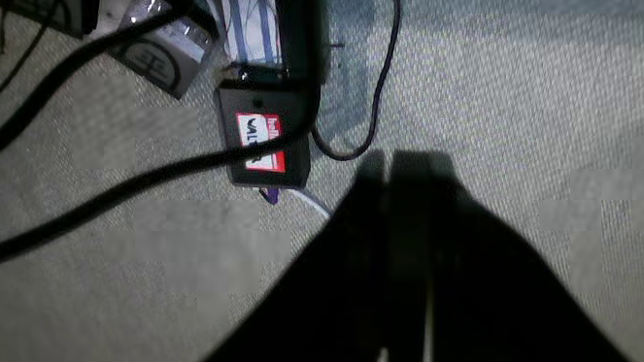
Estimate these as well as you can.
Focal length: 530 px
[request] How far from the camera would you say pixel x=615, y=44 is? Use a full sentence.
[reply] The distance from the camera to pixel x=615, y=44 is 16.5 in.
[request] How far is pixel x=536, y=7 from me, looking through this camera? Use a full sentence.
[reply] The range from the camera to pixel x=536, y=7 is 16.4 in.
[request] Based on this photo, what's the distance between pixel x=615, y=44 and pixel x=536, y=7? Use a full sentence.
[reply] The distance separating pixel x=615, y=44 and pixel x=536, y=7 is roughly 3.0 in.
[request] Along the viewing direction, how far away is pixel x=487, y=23? Use a full sentence.
[reply] Pixel x=487, y=23 is at a depth of 16.8 in.
